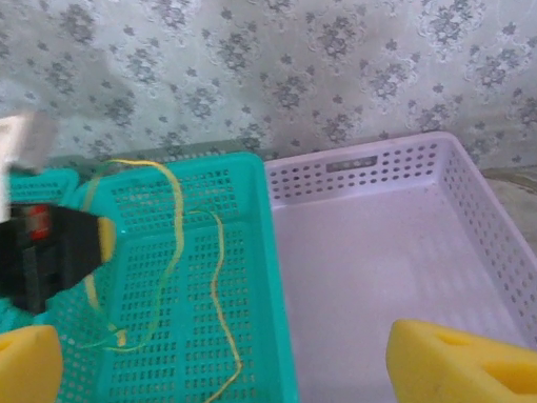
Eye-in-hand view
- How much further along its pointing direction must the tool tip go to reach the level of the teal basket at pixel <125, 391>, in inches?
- Roughly 9.9 in.
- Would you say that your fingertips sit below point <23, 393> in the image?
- No.
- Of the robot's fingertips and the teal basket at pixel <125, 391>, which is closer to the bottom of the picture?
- The teal basket at pixel <125, 391>.
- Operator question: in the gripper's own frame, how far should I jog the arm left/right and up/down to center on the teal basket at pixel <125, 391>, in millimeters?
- 106 mm to the left, 336 mm down.
